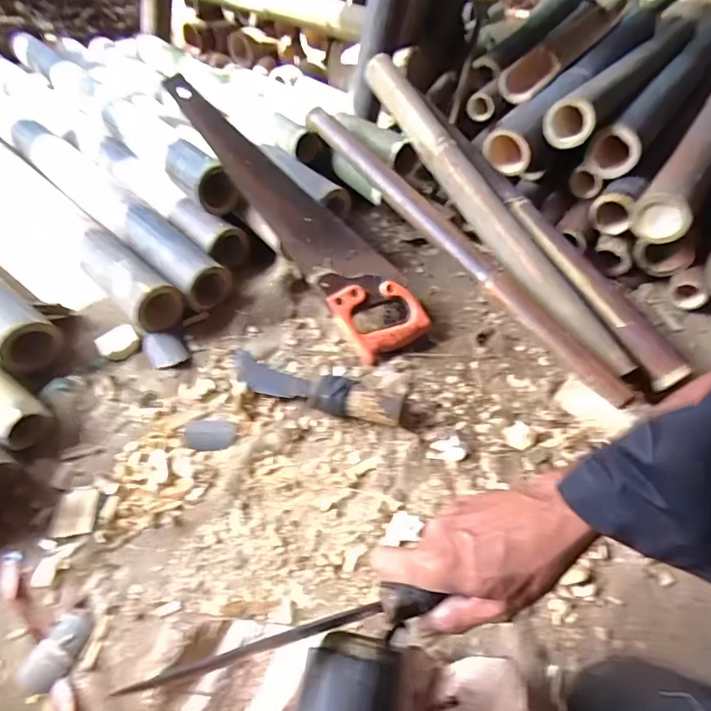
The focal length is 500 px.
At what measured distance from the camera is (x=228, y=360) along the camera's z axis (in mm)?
660

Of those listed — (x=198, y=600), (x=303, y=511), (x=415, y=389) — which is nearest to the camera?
(x=198, y=600)

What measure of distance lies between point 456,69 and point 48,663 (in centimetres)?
116.2

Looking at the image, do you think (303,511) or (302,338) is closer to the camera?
(303,511)

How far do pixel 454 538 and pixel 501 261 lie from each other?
0.515 m

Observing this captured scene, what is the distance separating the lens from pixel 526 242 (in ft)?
2.260

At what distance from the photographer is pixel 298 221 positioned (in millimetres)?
693

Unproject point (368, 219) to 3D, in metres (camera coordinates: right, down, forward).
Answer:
(0.023, -0.246, 0.900)

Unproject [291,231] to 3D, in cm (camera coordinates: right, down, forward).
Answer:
(-8.8, -17.1, 68.5)

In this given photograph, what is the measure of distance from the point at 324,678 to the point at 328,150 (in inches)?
29.82

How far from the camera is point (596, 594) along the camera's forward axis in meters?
0.497

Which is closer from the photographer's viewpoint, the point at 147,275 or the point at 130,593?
the point at 130,593

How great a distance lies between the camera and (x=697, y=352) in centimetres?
72.5

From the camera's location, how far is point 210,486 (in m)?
0.545

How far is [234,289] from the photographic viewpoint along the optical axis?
27.96 inches

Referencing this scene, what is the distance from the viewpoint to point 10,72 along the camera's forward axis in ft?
3.745

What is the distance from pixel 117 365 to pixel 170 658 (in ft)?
1.222

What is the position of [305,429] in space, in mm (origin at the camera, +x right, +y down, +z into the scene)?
(-61, 89, 599)

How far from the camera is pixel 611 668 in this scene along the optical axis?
1.474ft

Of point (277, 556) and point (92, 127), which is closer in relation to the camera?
point (277, 556)

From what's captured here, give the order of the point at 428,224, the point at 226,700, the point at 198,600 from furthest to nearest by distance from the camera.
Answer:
the point at 428,224, the point at 198,600, the point at 226,700

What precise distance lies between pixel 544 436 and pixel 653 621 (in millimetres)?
212

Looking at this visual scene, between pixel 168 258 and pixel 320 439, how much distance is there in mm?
339
